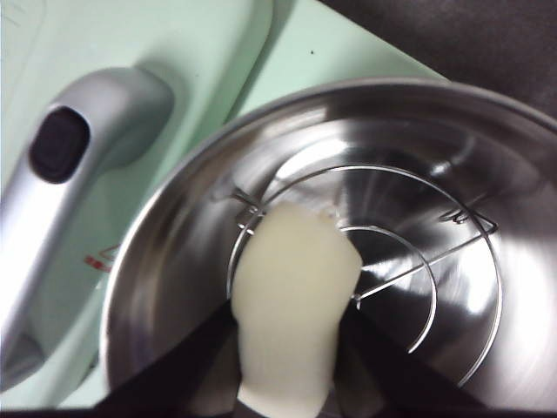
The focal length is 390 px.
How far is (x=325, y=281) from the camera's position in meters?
0.108

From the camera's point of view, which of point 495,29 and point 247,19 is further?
point 495,29

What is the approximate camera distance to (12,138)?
0.519ft

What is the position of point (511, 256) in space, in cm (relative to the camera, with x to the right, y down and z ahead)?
(8.5, 1.8, 14.9)

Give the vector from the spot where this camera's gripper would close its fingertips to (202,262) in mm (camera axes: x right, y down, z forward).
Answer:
(-33, -9, 26)

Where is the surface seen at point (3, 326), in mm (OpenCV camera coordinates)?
(-97, 41, 135)

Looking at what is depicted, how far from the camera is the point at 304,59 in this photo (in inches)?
6.62

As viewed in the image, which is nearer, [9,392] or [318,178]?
[318,178]

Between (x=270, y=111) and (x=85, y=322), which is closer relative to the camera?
(x=270, y=111)

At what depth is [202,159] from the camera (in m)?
0.106

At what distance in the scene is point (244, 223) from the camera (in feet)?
0.532

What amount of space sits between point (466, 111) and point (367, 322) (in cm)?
6.3

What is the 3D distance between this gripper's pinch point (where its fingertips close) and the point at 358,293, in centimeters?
6.1

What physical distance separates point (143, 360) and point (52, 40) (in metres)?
0.122

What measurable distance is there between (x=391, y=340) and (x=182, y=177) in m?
0.067

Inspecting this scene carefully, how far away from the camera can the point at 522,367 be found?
15.3 centimetres

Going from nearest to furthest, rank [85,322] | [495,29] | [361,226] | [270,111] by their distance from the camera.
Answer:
[270,111] → [361,226] → [85,322] → [495,29]

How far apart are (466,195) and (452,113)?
0.050m

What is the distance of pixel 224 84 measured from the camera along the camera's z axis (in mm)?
152

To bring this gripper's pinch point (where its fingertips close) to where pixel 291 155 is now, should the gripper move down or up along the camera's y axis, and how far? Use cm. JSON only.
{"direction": "up", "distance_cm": 5.0}

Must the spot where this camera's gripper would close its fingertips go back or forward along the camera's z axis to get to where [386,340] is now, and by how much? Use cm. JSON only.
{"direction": "back", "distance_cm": 3.4}

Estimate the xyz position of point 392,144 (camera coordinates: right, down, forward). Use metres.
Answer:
(0.039, -0.023, 0.144)

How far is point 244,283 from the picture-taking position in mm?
109

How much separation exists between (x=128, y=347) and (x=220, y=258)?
50mm

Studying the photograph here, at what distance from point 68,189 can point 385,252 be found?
12.3 centimetres

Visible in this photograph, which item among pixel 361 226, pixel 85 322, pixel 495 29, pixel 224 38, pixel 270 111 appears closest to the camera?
pixel 270 111

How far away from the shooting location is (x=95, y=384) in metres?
0.220
